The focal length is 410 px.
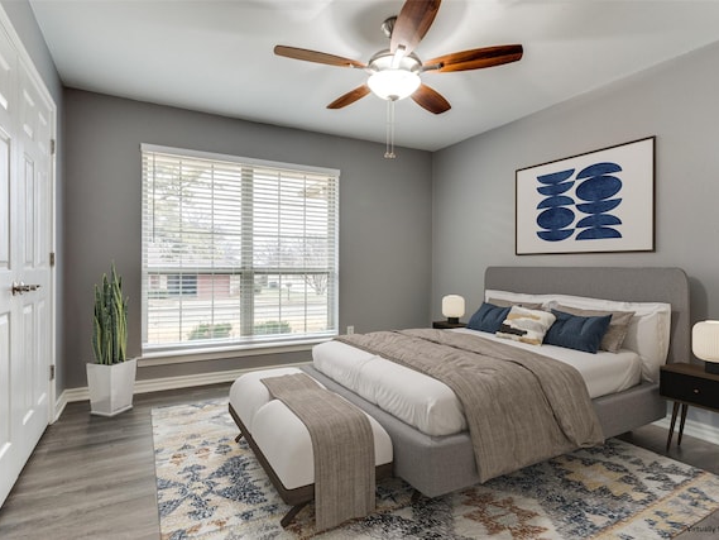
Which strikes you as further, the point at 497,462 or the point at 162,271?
the point at 162,271

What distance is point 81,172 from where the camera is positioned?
138 inches

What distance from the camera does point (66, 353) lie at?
3432 millimetres

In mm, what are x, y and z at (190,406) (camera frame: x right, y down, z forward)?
(-1413, 1137, 3364)

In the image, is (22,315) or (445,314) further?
(445,314)

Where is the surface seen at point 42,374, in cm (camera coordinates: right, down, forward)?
(-213, 70, 269)

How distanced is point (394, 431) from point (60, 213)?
3.15m

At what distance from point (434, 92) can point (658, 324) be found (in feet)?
7.33

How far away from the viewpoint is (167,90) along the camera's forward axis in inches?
137

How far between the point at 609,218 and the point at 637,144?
0.59 m

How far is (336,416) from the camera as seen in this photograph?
6.38 ft

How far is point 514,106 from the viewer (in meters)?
3.89

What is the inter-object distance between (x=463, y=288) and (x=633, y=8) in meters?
3.07

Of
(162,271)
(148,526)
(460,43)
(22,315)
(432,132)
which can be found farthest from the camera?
(432,132)

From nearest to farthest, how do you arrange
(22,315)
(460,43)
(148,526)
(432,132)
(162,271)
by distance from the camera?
(148,526)
(22,315)
(460,43)
(162,271)
(432,132)

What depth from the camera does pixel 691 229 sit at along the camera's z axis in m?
2.96

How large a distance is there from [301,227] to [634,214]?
311cm

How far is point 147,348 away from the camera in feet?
12.4

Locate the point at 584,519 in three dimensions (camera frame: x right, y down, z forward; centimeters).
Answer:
(106, 118, 196)

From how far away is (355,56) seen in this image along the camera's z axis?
2.91 meters

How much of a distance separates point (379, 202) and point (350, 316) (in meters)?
1.43

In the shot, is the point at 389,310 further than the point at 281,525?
Yes

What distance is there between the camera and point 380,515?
76.2 inches
